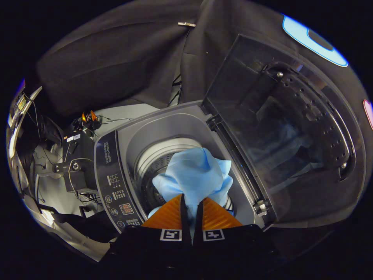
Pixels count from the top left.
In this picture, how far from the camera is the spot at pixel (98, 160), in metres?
0.223 m
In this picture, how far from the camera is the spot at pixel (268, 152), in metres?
0.192 m
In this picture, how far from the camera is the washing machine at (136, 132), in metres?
0.263 m
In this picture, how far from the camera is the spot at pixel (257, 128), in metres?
0.201 m
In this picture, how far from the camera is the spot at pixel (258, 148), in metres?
0.208 m
